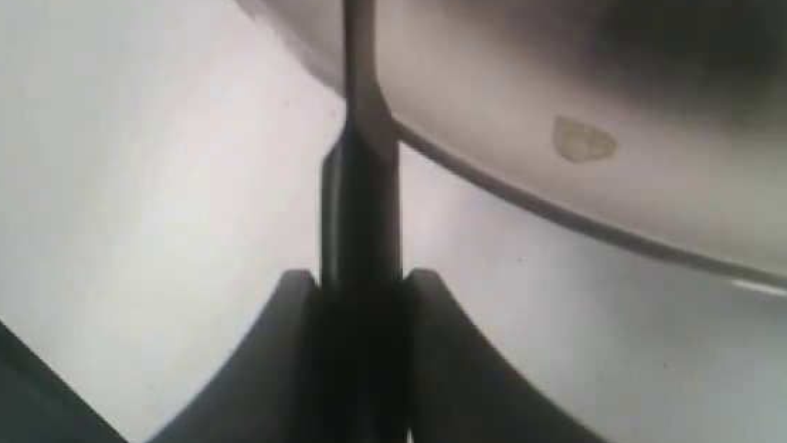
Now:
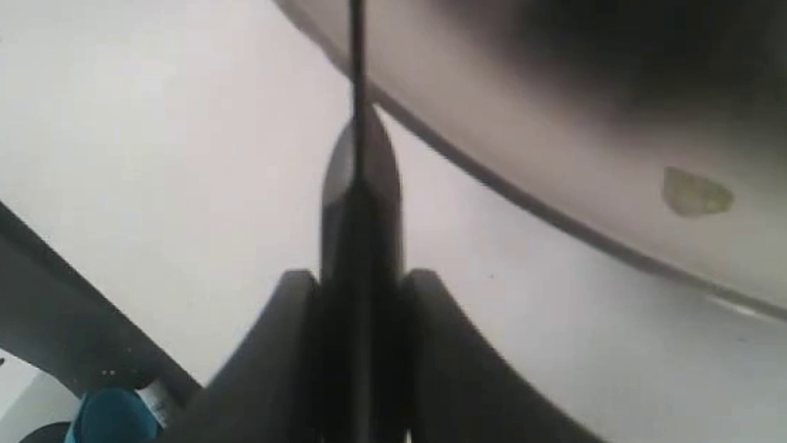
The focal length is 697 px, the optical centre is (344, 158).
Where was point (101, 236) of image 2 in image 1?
[65, 316]
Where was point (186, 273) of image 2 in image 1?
[146, 348]
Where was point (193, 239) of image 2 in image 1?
[152, 310]
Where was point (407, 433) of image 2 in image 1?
on the gripper
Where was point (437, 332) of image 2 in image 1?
on the gripper
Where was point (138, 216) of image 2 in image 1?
[100, 292]
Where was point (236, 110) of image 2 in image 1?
[188, 175]
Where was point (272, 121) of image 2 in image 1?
[221, 183]
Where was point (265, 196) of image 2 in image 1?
[218, 259]
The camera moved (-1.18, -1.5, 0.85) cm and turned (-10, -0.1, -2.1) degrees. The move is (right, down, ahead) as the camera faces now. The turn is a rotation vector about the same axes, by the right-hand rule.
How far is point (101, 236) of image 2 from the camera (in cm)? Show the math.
Same point in image 1: (65, 316)
Lens distortion: small
Corrected for the turn = (65, 316) rotated by (10, 0.1, 2.1) degrees = (69, 182)
Disparity in y = 182 - 236 = -54 px
Pixels from centre = 182 - 158 = 24 px
Depth = (focal length · move down - pixels from centre · move ahead) / disparity = (697 · (-1.5) - 24 · 0.85) / (-54) = (-1045.5 - 20.4) / (-54) = -1065.9 / (-54) = 19.7 cm
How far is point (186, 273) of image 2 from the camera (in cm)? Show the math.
Same point in image 1: (146, 348)
Lens distortion: small
Corrected for the turn = (146, 348) rotated by (10, 0.1, 2.1) degrees = (149, 215)
Disparity in y = 215 - 273 = -58 px
Pixels from centre = 215 - 158 = 57 px
Depth = (focal length · move down - pixels from centre · move ahead) / disparity = (697 · (-1.5) - 57 · 0.85) / (-58) = (-1045.5 - 48.45) / (-58) = -1093.95 / (-58) = 18.9 cm
